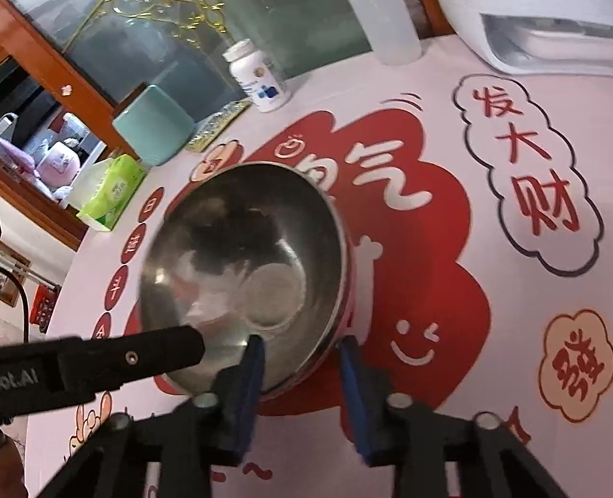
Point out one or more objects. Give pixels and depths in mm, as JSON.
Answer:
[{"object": "bowl", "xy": [246, 271], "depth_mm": 175}]

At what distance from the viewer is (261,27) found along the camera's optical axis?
366mm

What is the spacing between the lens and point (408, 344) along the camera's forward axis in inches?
5.71

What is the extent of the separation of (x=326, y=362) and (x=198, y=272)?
0.299ft

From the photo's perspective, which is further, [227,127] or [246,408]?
[227,127]

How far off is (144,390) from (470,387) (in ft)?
0.812

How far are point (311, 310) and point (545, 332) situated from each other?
0.126 meters

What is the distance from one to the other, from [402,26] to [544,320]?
0.325m

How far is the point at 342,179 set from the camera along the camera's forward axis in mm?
233

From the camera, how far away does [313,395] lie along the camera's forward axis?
153 millimetres

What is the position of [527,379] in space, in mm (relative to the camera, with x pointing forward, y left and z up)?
(104, -107, -60)

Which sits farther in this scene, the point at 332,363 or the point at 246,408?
the point at 332,363

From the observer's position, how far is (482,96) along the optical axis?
213 millimetres

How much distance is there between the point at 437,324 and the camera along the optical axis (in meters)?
0.143

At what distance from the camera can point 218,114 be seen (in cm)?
44.5

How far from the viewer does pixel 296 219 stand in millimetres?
161

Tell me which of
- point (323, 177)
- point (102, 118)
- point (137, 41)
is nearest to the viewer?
point (323, 177)

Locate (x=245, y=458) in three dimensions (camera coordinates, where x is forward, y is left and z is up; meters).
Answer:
(0.145, 0.036, -0.126)
